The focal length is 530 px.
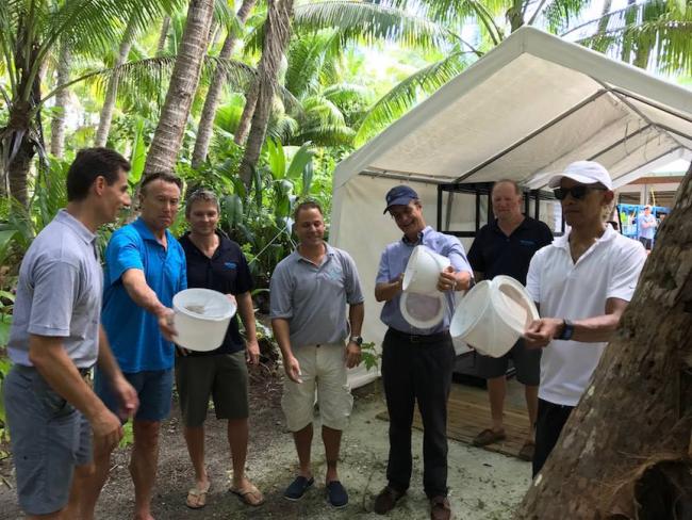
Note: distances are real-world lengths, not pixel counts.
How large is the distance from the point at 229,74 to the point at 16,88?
425cm

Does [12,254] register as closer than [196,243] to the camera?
No

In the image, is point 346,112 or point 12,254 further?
point 346,112

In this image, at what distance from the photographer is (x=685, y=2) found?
359 inches

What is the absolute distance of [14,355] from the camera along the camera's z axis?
1950mm

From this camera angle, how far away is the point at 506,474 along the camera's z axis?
375cm

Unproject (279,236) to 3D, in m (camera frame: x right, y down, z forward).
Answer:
(-0.86, -0.31, 6.88)

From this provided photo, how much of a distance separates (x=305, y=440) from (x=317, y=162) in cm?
1188

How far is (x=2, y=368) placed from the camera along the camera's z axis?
124 inches

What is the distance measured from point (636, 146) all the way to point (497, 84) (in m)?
3.80

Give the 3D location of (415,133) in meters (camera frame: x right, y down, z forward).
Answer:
(0.58, -1.05, 4.41)

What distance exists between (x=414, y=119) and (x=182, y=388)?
2.57m

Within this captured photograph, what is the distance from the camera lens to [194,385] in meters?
3.17

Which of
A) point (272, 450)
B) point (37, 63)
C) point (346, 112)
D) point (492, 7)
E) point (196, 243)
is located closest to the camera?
point (196, 243)

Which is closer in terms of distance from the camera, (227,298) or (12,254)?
(227,298)

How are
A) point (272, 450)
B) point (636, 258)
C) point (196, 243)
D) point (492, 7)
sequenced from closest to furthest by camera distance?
point (636, 258), point (196, 243), point (272, 450), point (492, 7)

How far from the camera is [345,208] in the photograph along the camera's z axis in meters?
4.64

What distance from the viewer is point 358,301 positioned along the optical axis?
11.4ft

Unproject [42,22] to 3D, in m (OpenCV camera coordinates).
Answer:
(-3.71, -2.89, 6.48)

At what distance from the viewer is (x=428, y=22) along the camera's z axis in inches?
458

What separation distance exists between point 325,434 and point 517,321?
1642 millimetres

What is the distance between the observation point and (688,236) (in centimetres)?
115

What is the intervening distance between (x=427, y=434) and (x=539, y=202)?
4909 mm
